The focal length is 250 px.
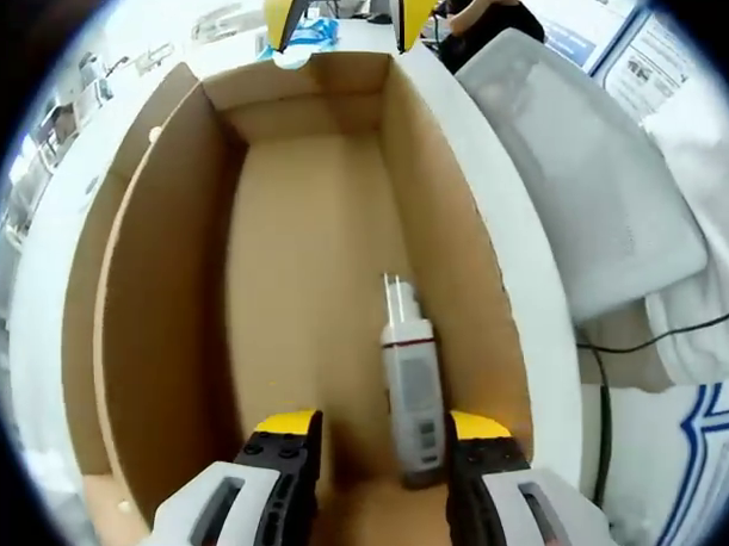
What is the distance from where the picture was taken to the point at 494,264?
0.077 metres

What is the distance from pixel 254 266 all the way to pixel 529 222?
0.242 m

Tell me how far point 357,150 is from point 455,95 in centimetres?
21.5

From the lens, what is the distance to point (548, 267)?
187 millimetres

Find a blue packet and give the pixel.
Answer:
(314,31)

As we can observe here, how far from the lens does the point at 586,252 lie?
0.576 ft

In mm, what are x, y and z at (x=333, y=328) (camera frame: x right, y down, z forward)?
(-19, 34, 151)

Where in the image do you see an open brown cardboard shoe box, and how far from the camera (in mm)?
[449, 210], 107 mm

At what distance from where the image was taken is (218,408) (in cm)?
12.4

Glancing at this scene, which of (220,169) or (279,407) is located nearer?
(279,407)

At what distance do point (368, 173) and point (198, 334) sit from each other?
0.572 ft

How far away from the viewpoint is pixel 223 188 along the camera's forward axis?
180 millimetres

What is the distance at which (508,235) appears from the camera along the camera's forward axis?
194 mm

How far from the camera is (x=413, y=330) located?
11.9cm

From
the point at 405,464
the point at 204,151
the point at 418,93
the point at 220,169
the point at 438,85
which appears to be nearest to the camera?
the point at 405,464

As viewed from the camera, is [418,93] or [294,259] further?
[294,259]

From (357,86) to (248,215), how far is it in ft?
0.443

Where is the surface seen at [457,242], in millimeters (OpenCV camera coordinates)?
(40, -14, 103)

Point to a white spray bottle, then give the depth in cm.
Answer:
[411, 395], 10.6 cm

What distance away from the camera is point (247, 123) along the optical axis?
0.177 m
